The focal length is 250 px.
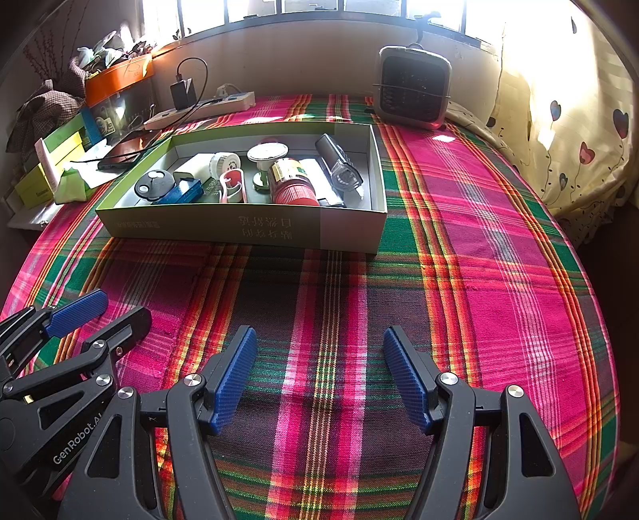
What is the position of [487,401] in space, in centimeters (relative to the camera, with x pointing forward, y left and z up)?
(6.0, -5.9, -4.6)

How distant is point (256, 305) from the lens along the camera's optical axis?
0.135 metres

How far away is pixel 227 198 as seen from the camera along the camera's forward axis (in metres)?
0.173

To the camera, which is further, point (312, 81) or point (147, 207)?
point (312, 81)

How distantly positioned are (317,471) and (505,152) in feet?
1.729

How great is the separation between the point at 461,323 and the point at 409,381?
68mm

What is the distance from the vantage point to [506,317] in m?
0.124

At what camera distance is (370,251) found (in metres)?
0.155

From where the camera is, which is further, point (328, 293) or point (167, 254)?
point (167, 254)

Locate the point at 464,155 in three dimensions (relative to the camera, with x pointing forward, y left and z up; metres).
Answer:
(0.270, -0.203, 0.157)

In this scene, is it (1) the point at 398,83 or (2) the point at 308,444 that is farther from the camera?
(1) the point at 398,83

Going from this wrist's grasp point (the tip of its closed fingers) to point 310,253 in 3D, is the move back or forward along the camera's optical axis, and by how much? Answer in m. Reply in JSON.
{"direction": "forward", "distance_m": 0.029}

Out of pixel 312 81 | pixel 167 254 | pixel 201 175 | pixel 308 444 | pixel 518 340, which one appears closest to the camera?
pixel 308 444

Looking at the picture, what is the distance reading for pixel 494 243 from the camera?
0.538 feet

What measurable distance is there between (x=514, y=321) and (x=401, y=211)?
120 millimetres

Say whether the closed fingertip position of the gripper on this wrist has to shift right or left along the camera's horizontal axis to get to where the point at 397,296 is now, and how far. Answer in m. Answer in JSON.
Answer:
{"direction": "right", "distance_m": 0.046}

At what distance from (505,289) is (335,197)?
5.61 inches

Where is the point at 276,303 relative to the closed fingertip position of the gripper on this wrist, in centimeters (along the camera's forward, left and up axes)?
(0.7, 2.5, 1.7)

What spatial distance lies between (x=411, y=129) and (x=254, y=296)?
1.125 ft

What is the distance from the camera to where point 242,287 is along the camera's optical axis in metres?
0.143

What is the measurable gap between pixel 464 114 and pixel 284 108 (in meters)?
0.377

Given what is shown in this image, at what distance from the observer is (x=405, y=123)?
1.042ft

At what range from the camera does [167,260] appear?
157mm

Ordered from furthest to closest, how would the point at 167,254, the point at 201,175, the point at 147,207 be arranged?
the point at 201,175, the point at 167,254, the point at 147,207

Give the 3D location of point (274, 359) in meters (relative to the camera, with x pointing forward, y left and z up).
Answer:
(0.116, 0.022, -0.046)

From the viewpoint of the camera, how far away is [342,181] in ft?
0.609

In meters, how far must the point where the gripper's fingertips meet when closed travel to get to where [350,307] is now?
0.023
